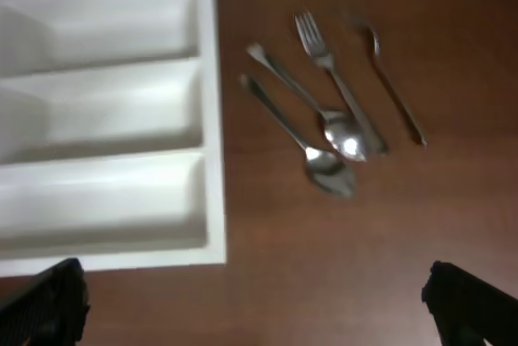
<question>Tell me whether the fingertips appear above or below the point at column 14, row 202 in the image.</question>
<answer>In the image, the fingertips are below the point at column 14, row 202.</answer>
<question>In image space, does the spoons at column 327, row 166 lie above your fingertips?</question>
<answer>Yes.</answer>
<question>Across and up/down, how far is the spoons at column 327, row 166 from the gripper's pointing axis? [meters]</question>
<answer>Go 0.080 m right and 0.119 m down.</answer>
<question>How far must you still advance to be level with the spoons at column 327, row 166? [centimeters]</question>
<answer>The spoons at column 327, row 166: 29.2 cm.</answer>
